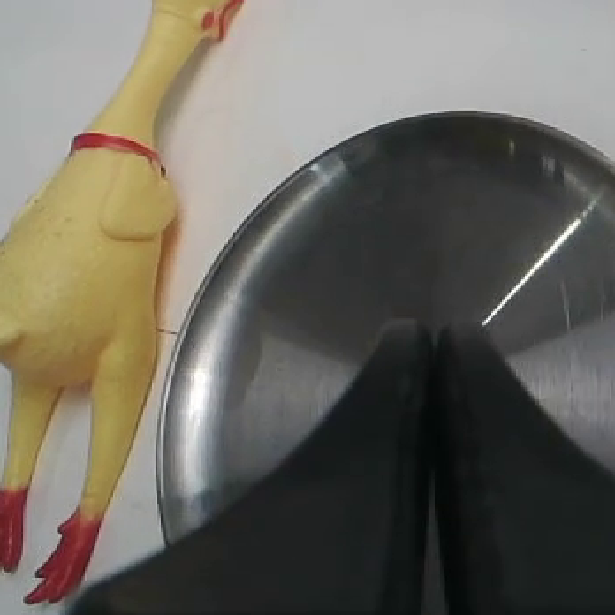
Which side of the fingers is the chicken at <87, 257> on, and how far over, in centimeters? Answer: 16.4 left
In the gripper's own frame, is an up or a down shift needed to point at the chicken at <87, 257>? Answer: down
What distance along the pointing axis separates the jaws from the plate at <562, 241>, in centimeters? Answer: 25.2
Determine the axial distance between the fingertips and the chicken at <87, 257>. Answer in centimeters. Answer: 29.8
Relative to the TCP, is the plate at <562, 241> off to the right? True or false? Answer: True.
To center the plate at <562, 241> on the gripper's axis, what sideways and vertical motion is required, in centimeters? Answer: 6.5 right; 8.4 down
